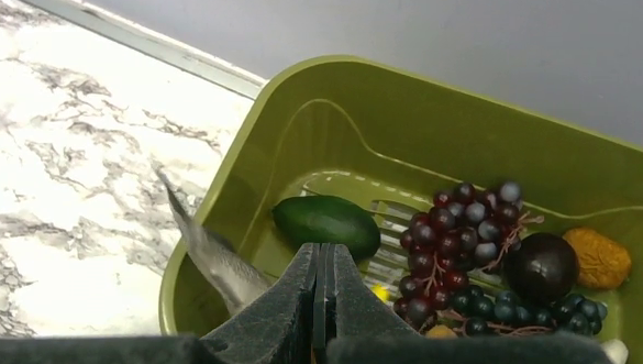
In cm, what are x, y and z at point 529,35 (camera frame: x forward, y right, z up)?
(39.0, 17.3, 12.2)

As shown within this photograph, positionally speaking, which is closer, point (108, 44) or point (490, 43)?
point (490, 43)

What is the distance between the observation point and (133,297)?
44.6 centimetres

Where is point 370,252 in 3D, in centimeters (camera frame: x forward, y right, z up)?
(42.7, 4.5, -6.4)

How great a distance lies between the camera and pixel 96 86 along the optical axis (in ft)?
1.86

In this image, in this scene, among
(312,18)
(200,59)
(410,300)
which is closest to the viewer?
(410,300)

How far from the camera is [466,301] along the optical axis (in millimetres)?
408

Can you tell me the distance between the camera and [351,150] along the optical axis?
1.552 feet

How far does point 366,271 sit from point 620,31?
28.7cm

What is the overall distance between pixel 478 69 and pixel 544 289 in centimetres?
20.7

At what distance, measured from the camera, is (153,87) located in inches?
22.57

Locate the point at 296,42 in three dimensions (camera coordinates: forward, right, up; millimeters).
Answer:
(525, -27, 152)

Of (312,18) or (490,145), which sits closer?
(490,145)

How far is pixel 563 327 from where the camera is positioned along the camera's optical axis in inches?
15.23

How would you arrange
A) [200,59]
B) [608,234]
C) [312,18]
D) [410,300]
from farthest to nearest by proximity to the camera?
[200,59], [312,18], [608,234], [410,300]

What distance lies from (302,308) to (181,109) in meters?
0.51

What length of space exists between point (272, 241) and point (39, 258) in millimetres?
221

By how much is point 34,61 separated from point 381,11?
419 millimetres

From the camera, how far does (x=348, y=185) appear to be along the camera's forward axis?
1.625 ft

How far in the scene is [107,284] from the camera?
17.75 inches

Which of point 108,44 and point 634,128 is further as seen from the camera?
point 108,44

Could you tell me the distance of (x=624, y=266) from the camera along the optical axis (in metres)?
0.41

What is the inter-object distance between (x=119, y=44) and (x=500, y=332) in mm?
543
